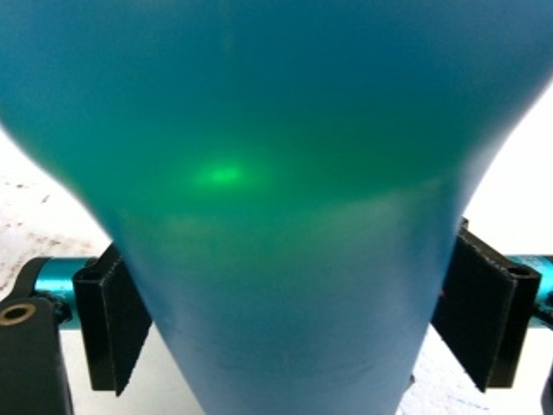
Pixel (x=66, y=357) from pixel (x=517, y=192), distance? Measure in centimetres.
Approximately 25.2 cm.
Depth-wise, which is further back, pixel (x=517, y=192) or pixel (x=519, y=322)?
Pixel (x=517, y=192) is further away.
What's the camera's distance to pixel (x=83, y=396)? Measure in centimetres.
The camera is 15.7 cm from pixel (x=83, y=396).
